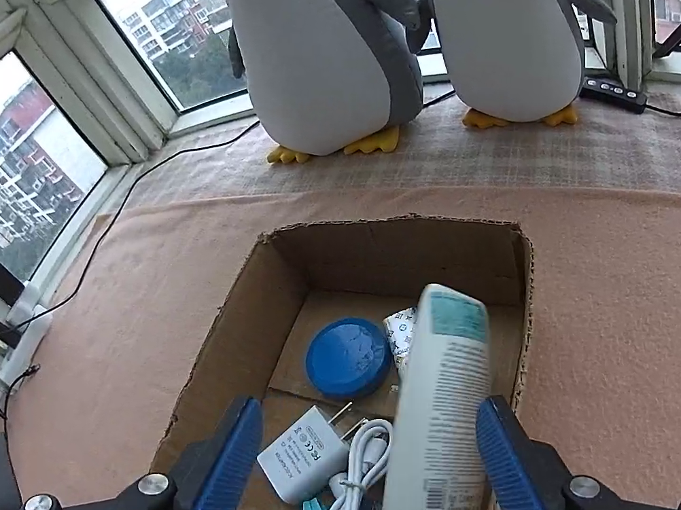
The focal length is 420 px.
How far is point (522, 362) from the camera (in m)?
0.153
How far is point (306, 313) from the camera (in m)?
0.287
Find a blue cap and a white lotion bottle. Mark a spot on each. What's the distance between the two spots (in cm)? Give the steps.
Blue cap: pixel (348, 356), depth ≈ 23.4 cm
White lotion bottle: pixel (435, 482), depth ≈ 15.7 cm
Difference across the image ≈ 5.6 cm
Depth difference = 23.4 - 15.7 = 7.7 cm
Total distance = √(difference across the image² + depth difference²) = √(5.6² + 7.7²) = 9.5 cm
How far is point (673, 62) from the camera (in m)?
0.287
